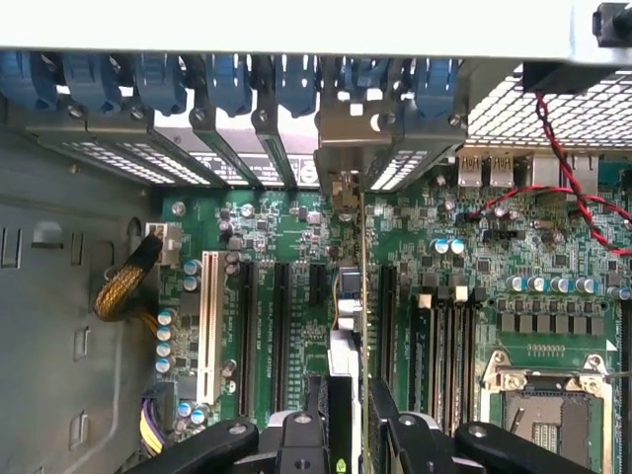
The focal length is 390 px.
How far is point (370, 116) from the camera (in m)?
0.124
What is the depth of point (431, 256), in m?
0.230
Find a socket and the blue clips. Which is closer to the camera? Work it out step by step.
Socket: at (548, 396), depth ≈ 22.4 cm
Blue clips: at (226, 83), depth ≈ 11.1 cm
Comparison: 11.1 < 22.4
Closer to the camera: blue clips
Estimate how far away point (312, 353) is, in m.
0.229
